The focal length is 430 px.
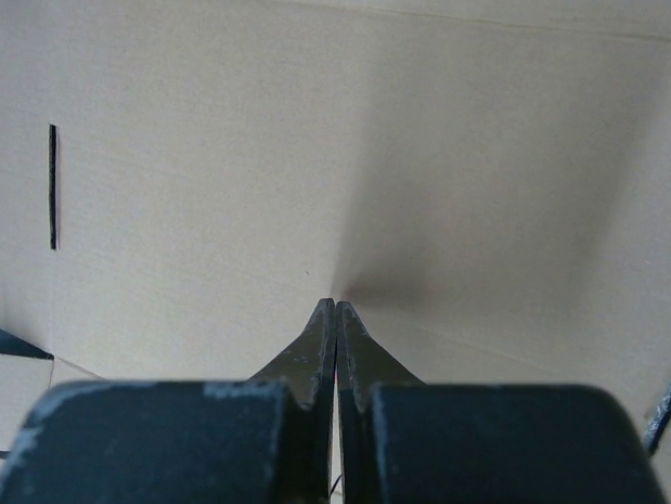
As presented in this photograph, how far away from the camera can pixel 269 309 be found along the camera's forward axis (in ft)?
0.555

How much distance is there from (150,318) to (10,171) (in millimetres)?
106

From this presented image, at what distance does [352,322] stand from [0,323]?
0.745ft

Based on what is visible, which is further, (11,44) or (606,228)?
(11,44)

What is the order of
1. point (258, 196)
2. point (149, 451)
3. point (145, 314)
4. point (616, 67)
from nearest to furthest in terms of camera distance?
1. point (149, 451)
2. point (616, 67)
3. point (258, 196)
4. point (145, 314)

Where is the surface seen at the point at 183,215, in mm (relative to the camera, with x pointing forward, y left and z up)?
(176, 63, 15)

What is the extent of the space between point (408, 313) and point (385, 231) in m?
0.030

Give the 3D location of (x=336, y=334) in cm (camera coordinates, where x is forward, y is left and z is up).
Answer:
(11.0, 0.0, -2.1)

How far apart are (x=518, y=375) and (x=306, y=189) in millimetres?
97

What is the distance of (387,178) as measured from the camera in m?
0.143

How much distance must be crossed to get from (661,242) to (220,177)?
5.82 inches

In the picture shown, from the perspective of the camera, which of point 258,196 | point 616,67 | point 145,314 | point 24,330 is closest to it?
point 616,67

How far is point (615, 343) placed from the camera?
0.126 m

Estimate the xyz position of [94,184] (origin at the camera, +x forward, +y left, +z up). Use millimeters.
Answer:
(192, 109, 30)

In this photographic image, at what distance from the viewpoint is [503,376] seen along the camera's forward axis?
0.460ft

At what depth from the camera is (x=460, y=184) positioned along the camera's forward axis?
0.442 feet

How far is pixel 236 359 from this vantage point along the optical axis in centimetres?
18.0

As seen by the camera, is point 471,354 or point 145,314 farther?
point 145,314

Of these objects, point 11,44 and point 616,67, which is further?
point 11,44

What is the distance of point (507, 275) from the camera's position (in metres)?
0.134

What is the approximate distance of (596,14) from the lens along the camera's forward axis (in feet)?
0.374

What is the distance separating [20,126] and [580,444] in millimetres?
252

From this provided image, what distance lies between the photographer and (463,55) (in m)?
0.128
